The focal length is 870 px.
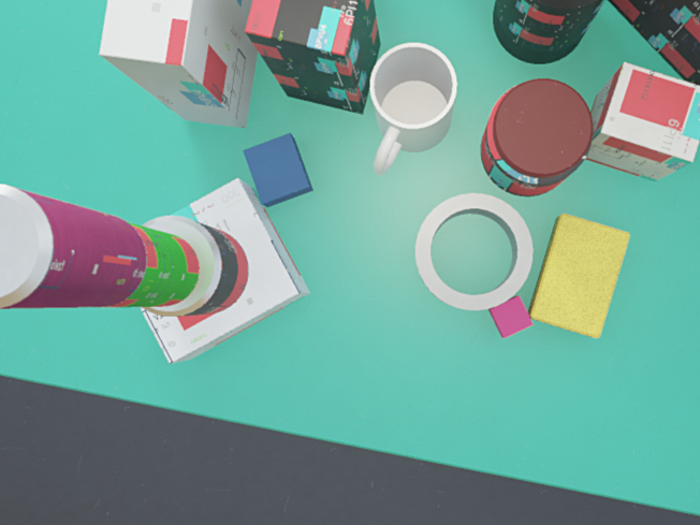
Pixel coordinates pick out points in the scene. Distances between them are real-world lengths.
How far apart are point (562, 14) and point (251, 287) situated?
0.34m

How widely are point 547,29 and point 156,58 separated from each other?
1.027ft

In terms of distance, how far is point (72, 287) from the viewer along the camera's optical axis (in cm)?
40.8

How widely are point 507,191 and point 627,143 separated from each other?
133 mm

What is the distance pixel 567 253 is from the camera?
0.76 meters

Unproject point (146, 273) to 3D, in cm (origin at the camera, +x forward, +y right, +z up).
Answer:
(51.3, -11.8, -0.6)

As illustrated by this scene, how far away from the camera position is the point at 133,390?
0.82m

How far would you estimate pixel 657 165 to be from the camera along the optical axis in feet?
2.39

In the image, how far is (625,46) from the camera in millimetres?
798

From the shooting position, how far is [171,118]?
2.725 feet

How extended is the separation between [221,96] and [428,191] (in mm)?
211

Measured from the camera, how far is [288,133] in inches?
31.17

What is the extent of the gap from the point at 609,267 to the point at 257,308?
310 mm

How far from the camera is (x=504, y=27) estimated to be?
0.76 meters

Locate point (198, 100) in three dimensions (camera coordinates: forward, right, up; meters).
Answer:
(0.722, -0.125, 0.133)

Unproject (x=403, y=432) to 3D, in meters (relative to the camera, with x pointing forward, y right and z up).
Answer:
(0.799, 0.049, -0.156)

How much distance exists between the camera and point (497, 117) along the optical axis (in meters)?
0.69

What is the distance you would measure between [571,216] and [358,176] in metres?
0.20
